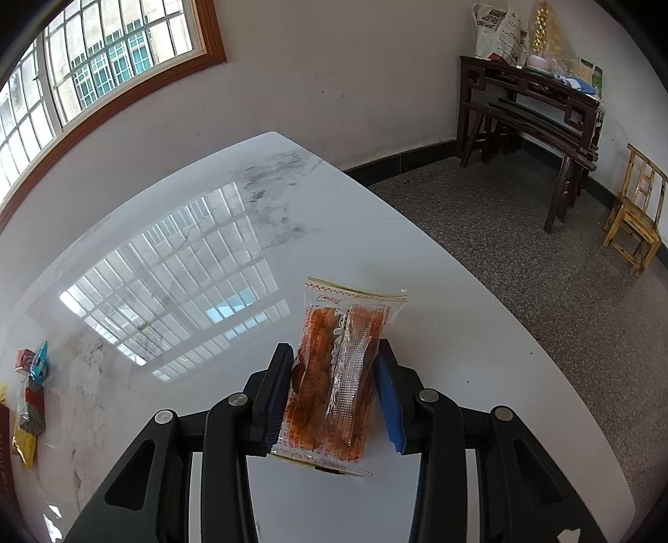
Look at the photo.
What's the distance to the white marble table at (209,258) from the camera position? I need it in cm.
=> Close to 19.7 cm.
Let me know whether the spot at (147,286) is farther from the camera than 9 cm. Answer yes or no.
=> Yes
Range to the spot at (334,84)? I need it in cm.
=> Approximately 91.9 cm.
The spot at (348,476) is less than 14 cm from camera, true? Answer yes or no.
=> Yes
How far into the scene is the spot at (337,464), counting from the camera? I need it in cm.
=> Estimated at 8.7 cm.
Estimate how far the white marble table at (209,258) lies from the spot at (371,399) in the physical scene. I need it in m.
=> About 0.169 m apart.
